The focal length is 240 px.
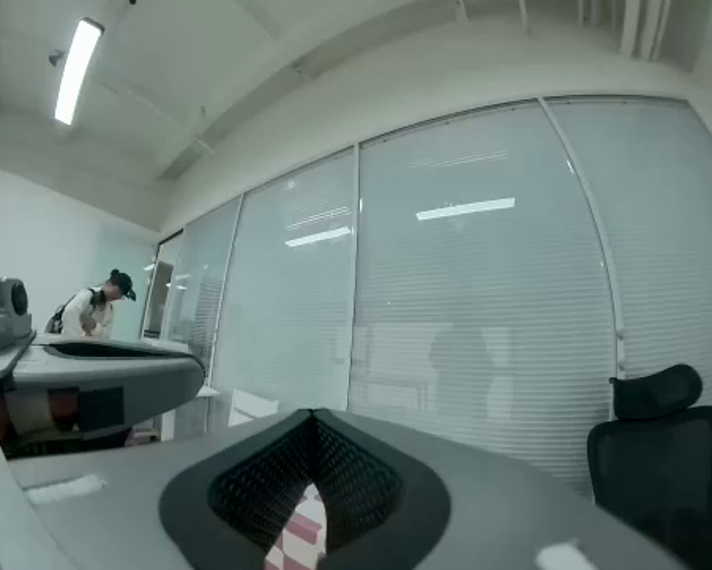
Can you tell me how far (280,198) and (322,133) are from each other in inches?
22.34

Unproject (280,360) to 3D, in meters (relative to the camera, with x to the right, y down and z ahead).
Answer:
(-0.400, 0.407, 1.192)

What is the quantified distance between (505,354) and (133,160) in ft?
15.163

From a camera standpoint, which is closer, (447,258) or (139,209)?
(447,258)

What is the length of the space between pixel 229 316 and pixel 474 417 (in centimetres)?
150.5

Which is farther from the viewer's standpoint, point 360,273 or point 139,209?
point 139,209

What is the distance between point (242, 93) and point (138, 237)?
2395 mm

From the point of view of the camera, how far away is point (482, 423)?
0.740 metres

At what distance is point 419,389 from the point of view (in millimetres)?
875

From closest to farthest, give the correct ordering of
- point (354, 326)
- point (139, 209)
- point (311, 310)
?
point (354, 326)
point (311, 310)
point (139, 209)

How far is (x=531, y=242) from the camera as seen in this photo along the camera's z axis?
829mm

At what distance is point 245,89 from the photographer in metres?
1.784

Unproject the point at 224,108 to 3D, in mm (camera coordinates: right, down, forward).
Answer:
(-1294, -1875, 1938)

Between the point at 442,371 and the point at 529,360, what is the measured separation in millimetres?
313

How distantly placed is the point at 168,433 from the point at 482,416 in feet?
5.438

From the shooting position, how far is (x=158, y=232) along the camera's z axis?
9.045ft

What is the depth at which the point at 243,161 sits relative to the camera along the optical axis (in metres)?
1.993

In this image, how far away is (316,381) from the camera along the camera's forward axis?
1068 mm

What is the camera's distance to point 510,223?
88.2 centimetres

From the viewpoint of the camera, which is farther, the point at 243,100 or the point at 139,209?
the point at 139,209

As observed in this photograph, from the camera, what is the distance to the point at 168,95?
1.699 meters

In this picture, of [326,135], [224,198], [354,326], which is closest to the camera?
[354,326]

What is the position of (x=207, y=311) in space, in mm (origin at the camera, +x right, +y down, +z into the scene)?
(-1146, 203, 1624)
